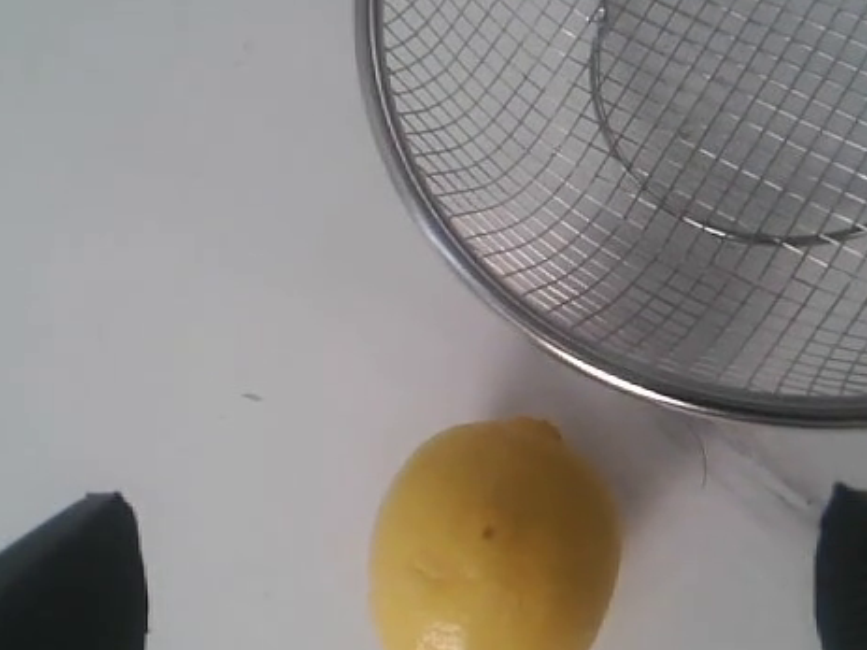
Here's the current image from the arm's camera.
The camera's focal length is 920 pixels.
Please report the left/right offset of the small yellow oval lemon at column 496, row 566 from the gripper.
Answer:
About 0.4 centimeters right.
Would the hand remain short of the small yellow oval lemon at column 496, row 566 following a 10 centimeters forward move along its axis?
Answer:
No.
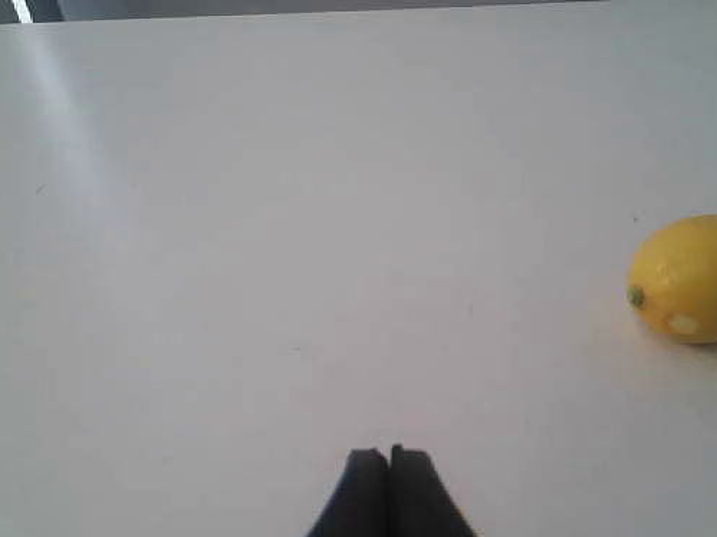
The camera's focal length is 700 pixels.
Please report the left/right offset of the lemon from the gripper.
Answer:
About 13.0 centimeters right.
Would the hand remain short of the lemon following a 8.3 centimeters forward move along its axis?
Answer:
Yes.
